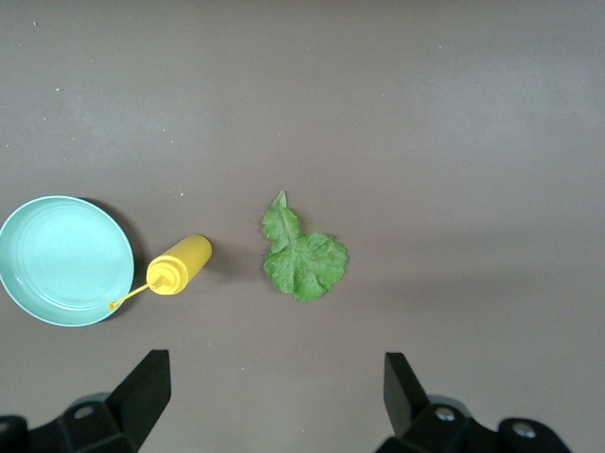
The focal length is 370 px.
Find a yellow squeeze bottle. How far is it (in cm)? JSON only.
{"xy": [181, 265], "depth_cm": 42.3}
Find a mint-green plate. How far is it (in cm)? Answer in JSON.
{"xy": [65, 260], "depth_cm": 55.0}
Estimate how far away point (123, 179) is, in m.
0.536
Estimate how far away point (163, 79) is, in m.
0.513
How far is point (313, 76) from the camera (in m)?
0.515
